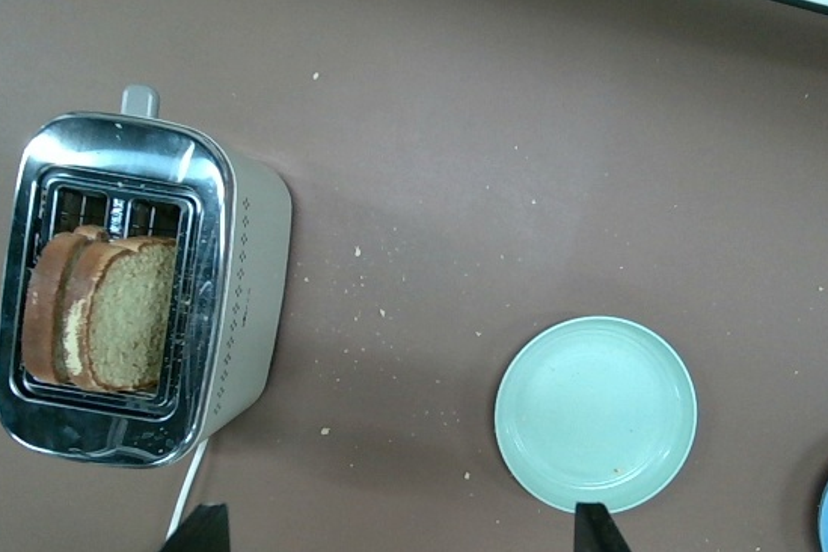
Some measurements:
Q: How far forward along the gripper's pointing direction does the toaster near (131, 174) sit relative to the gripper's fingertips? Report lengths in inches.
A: 9.7 inches
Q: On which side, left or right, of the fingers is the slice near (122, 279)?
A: Left
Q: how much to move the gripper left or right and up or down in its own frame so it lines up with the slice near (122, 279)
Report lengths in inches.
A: Left: 7.8 inches, up: 2.1 inches
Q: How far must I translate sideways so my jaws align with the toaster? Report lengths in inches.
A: Left: 8.0 inches
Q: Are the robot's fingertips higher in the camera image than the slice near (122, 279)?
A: No
